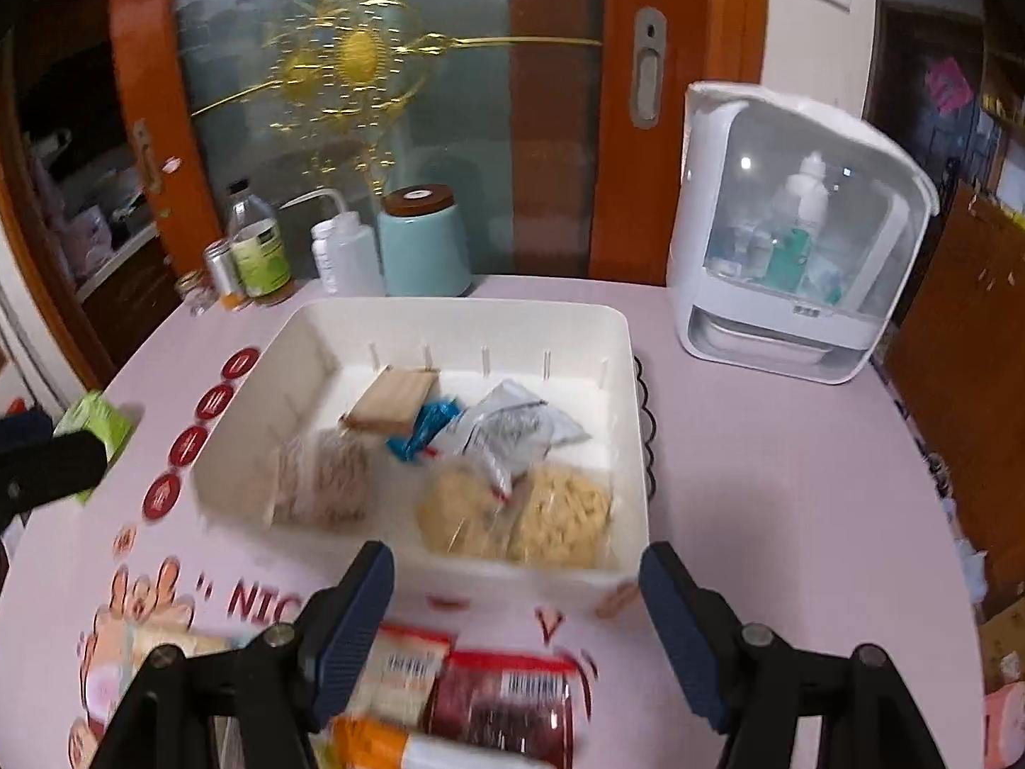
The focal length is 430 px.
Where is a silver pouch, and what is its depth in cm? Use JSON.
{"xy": [508, 431], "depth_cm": 33.4}
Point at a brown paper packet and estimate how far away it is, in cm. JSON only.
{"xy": [395, 400], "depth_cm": 36.7}
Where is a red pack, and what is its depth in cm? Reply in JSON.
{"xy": [508, 701], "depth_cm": 23.9}
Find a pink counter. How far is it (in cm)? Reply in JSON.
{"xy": [785, 513], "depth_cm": 32.2}
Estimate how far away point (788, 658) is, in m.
0.06
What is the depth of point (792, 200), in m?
0.31
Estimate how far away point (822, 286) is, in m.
0.34
